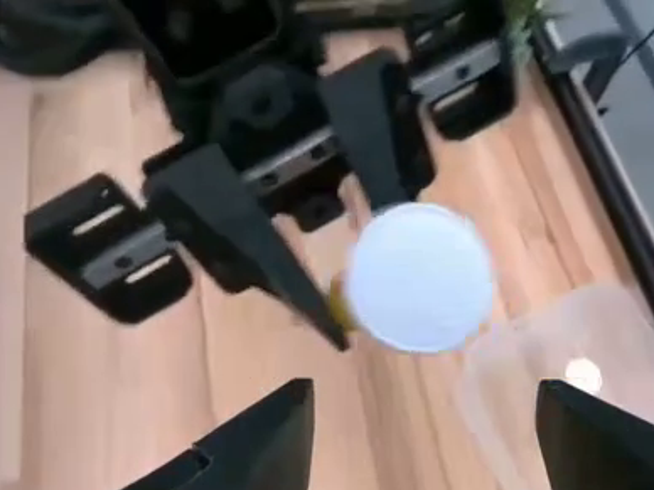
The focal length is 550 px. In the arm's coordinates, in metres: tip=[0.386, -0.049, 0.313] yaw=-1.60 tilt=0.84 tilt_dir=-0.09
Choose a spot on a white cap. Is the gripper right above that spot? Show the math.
White cap: pixel (420, 268)
Where the gripper would land: (435, 399)
Gap right in the picture ≈ -0.007 m
Gap up in the picture ≈ 0.011 m
Picture right, in the arm's axes = (cos(yaw), sin(yaw)) = (cos(-1.60), sin(-1.60)) = (-0.029, -1.000)
Picture up, in the arm's axes = (-sin(yaw), cos(yaw)) = (1.000, -0.029)
Move = gap right × picture right + gap up × picture up = -0.007 × (-0.029, -1.000) + 0.011 × (1.000, -0.029) = (0.011, 0.007) m
Target = tip + move = (0.386, -0.049) + (0.011, 0.007) = (0.397, -0.042) m
Length of the move = √(0.011² + 0.007²) = 0.013 m
Lined up (within 0.02 m)? 0.013 < 0.02, so yes
